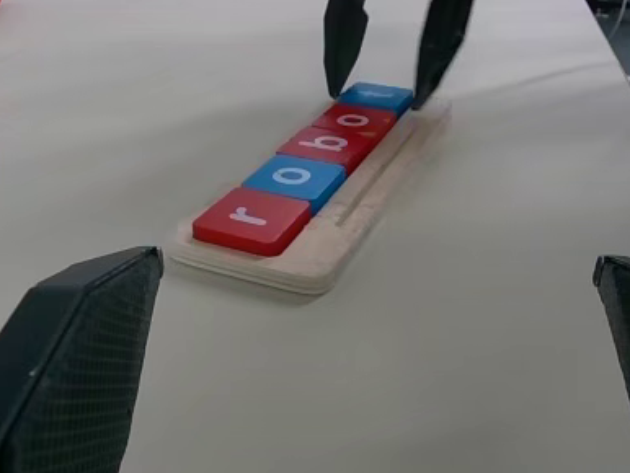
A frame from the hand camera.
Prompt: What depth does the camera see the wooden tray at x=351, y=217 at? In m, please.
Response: 0.213 m

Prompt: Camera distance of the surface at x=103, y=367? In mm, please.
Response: 78 mm

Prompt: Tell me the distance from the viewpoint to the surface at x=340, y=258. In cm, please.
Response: 19.3 cm

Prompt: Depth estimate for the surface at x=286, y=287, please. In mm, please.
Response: 191 mm

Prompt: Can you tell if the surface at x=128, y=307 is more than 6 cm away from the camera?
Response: yes

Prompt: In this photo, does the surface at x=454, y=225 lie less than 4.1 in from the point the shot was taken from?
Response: no

